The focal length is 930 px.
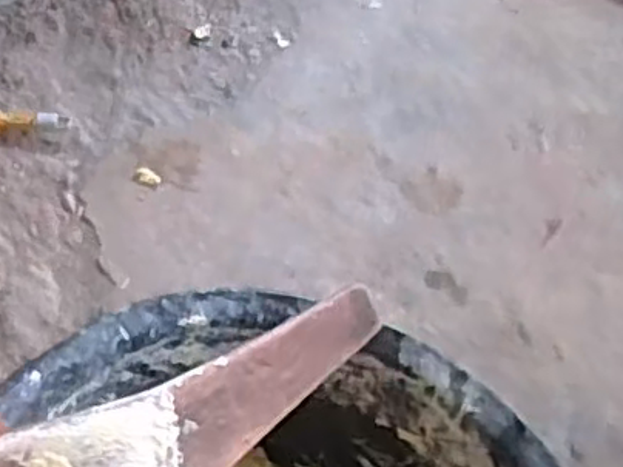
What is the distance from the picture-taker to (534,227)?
101.5 cm

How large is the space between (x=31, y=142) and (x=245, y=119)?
240 mm

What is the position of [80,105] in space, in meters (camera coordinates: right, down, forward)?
(-0.263, -0.147, 1.031)

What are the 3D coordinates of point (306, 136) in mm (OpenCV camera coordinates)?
(-9, -107, 1032)

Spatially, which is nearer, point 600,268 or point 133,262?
point 133,262

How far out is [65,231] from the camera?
0.92 m

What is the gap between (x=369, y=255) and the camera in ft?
3.07

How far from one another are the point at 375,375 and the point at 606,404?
284mm

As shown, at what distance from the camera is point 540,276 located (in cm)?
98.1

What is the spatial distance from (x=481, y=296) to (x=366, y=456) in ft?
0.81

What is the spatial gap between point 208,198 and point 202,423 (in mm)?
662

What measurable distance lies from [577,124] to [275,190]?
0.37 metres

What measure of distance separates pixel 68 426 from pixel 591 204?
849 millimetres

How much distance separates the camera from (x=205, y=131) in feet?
3.36

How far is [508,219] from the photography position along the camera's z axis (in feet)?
3.34

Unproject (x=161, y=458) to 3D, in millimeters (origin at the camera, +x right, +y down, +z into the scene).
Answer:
(-50, 74, 306)

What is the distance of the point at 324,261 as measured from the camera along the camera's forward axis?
930mm

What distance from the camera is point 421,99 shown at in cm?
109.6

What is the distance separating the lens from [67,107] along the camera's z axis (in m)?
1.03
